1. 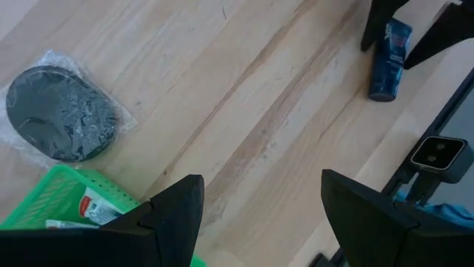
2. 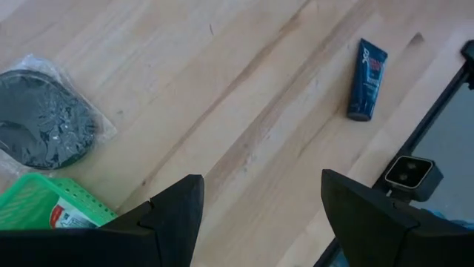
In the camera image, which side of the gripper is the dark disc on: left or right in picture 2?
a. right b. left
b
